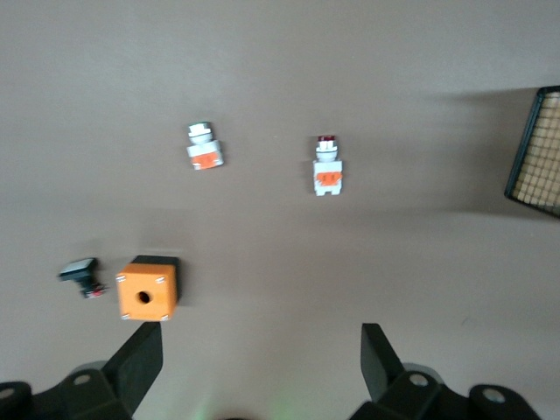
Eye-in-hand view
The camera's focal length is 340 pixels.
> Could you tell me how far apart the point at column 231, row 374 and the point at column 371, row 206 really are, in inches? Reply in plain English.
The point at column 231, row 374 and the point at column 371, row 206 sit about 15.5 inches from each other.
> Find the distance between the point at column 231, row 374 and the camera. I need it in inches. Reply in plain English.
Measured from the camera, the point at column 231, row 374 is 24.3 inches away.
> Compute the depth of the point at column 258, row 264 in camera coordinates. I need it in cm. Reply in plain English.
Along the camera's viewing axis, the point at column 258, row 264 is 54.8 centimetres out.
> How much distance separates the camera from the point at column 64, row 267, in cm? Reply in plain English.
Relative to the camera, the point at column 64, row 267 sits at a depth of 55.2 centimetres.
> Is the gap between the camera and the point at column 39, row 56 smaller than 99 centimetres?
yep
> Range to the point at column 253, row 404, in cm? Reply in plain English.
The camera is separated from the point at column 253, row 404 by 63.7 centimetres.
